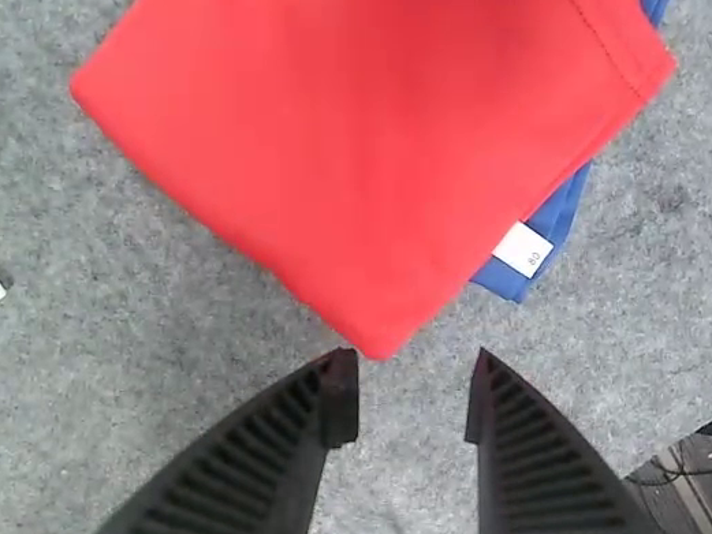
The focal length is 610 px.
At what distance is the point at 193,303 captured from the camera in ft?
0.845

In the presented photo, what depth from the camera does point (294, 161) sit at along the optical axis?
214 millimetres

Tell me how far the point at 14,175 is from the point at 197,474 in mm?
197

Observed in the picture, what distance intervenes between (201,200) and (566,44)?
13.3 centimetres

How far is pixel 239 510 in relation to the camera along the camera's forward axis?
0.089 m

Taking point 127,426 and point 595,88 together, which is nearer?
point 595,88

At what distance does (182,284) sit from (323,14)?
0.120m

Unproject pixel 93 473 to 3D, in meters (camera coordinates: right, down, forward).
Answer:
(-0.112, 0.088, 0.273)

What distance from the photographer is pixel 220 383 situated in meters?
0.266

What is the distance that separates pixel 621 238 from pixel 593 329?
1.64 inches

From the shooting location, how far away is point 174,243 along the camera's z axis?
0.825 feet

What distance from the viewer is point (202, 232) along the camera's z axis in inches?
9.87

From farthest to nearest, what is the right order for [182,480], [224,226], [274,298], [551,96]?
[274,298], [224,226], [551,96], [182,480]

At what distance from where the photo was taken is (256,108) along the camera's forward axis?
0.212 m

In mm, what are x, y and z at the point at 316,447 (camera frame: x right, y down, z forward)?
(-7, 33, 113)

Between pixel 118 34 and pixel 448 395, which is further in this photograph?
pixel 448 395

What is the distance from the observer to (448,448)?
272 millimetres
